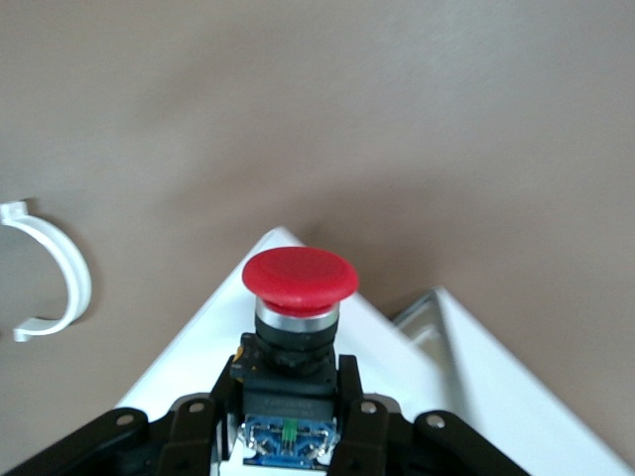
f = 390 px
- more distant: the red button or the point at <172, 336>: the point at <172, 336>
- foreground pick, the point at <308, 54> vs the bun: not visible
